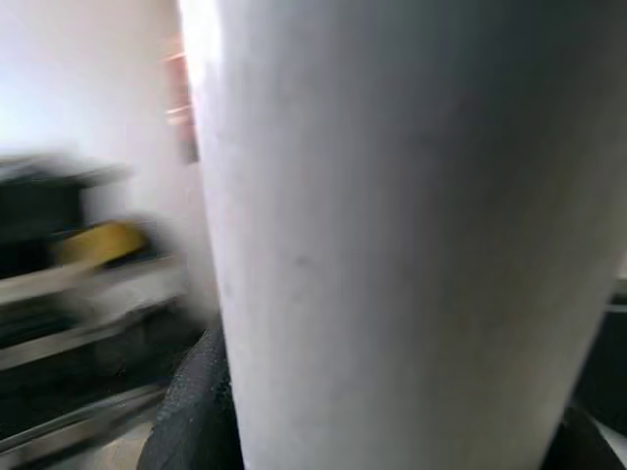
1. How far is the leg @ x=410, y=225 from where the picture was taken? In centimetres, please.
4.1 cm
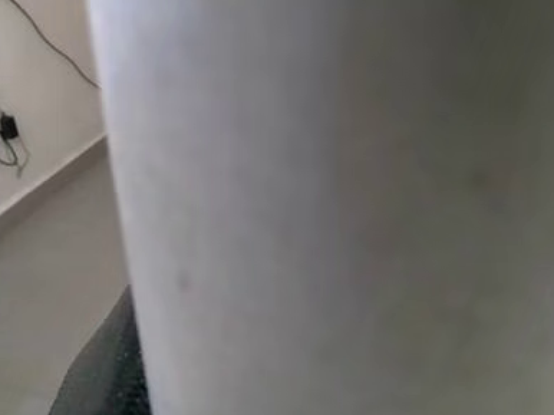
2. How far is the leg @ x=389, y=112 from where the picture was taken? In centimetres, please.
4.3 cm
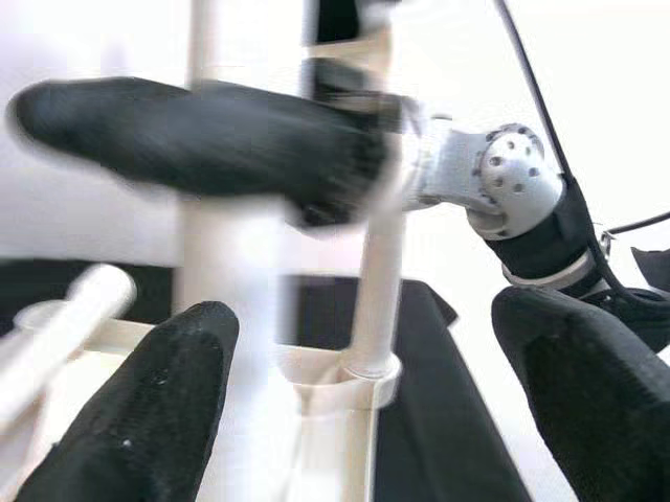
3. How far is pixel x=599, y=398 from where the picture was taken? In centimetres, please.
6.6 cm
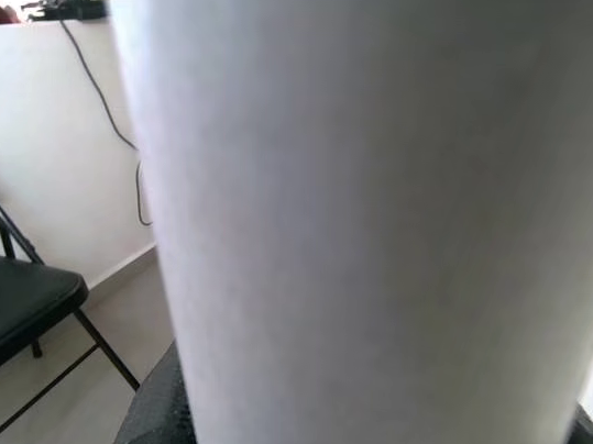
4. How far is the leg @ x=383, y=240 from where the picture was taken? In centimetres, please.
4.3 cm
